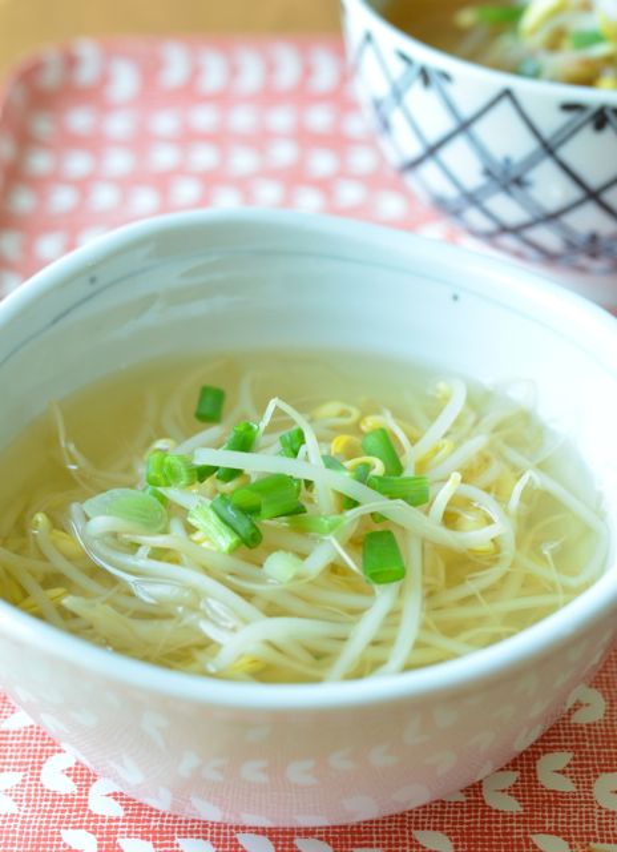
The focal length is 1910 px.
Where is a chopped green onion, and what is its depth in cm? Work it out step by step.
Location: (129, 509)
Edge pixels: (85, 501), (166, 517)
Span in pixels = sqrt((166 - 85)^2 + (517 - 501)^2) = 83 px
Physical span ≈ 1.7 cm
Distance from the camera = focal length * physical span / span in pixels = 1910 * 1.7 / 83 = 39.1 cm
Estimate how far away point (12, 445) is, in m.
0.41
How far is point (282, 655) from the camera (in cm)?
36.8
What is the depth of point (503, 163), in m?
0.49
